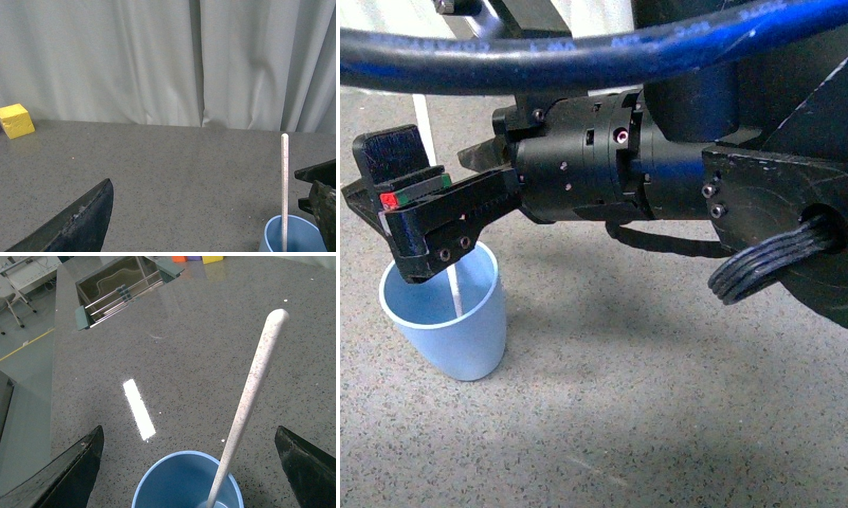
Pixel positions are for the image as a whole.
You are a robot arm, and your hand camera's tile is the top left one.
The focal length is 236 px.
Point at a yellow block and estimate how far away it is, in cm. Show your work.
Pixel: (16, 121)
Edges: (10, 105), (21, 136)
Size in the image = √((21 − 10)² + (136 − 105)²) = 33 px
True size ≈ 8.2 cm
Distance from the camera = focal length × true size / size in the image = 236 × 8.2 / 33 = 58.6 cm
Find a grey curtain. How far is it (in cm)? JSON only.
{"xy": [189, 58], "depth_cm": 57.2}
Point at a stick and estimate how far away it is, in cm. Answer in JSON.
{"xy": [285, 195], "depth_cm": 28.2}
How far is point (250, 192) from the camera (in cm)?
48.5
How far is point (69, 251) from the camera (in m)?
0.068
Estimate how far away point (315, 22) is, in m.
0.540
